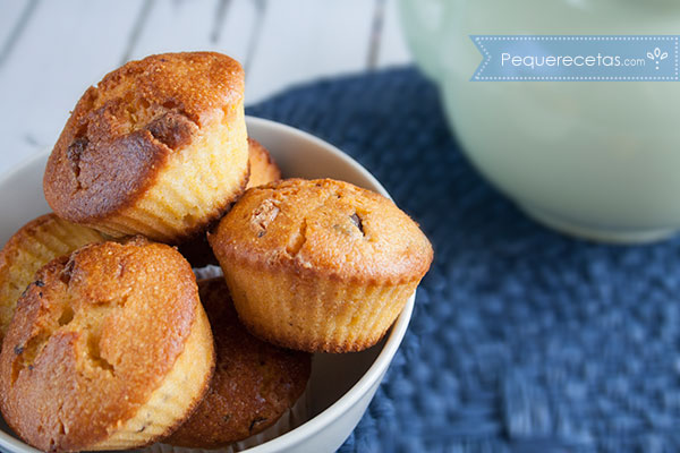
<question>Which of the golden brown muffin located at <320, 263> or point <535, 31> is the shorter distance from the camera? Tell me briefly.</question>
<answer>Closer: the golden brown muffin located at <320, 263></answer>
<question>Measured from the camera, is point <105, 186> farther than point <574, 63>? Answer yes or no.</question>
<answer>No</answer>
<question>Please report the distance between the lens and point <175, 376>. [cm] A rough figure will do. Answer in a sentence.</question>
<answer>It's roughly 32 centimetres from the lens.</answer>
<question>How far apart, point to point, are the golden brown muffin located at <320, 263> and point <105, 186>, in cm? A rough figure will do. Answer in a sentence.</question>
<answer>It's about 7 centimetres.</answer>
